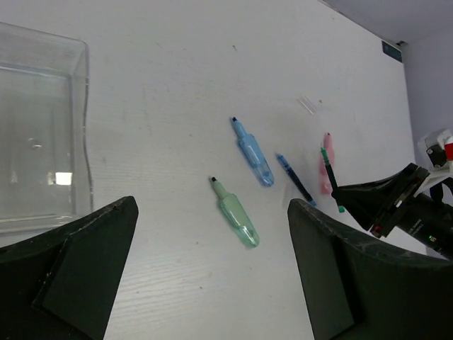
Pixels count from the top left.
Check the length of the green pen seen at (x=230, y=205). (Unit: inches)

4.5 inches

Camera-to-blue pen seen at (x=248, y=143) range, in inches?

15.7 inches

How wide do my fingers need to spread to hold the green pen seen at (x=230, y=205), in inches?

1.1 inches

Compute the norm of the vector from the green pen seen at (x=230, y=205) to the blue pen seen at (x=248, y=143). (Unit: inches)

3.7 inches

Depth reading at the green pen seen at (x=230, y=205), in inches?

14.5 inches

